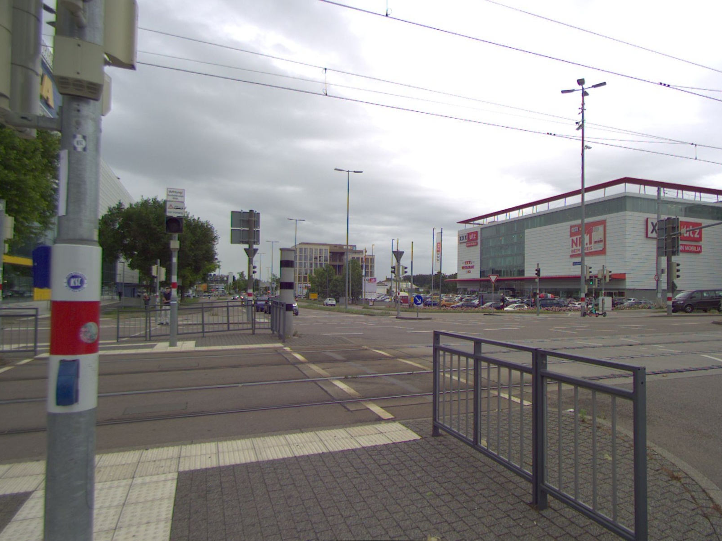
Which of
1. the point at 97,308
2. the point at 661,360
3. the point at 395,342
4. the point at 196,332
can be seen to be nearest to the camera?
the point at 97,308

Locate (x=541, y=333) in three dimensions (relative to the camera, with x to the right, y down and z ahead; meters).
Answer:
(5.35, 1.80, 12.95)

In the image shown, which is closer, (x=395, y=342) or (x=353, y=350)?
(x=353, y=350)

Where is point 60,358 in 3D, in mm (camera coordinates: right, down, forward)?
(-5744, 1624, 8724)

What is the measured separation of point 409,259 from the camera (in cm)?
6717

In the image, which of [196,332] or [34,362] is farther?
[196,332]

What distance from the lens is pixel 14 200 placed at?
26267mm

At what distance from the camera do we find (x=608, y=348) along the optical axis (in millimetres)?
9889

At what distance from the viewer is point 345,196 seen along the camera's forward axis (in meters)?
39.9

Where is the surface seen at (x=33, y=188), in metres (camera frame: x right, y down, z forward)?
(-18.99, -4.59, 26.52)

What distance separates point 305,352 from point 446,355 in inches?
116

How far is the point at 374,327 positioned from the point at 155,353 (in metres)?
7.93

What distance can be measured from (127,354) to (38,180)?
924 inches

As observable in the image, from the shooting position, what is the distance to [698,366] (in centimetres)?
763

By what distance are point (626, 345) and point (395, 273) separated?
18790 millimetres

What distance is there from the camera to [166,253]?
4435cm

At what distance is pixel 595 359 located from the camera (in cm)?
832

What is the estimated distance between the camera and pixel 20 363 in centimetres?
813

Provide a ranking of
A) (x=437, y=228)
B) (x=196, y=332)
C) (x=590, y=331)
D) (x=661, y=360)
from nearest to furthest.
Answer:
1. (x=661, y=360)
2. (x=590, y=331)
3. (x=196, y=332)
4. (x=437, y=228)

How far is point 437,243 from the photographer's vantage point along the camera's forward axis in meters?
60.3

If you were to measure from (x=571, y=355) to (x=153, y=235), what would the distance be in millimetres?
42120

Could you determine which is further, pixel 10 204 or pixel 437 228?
pixel 437 228

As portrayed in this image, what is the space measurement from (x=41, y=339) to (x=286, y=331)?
22.4ft
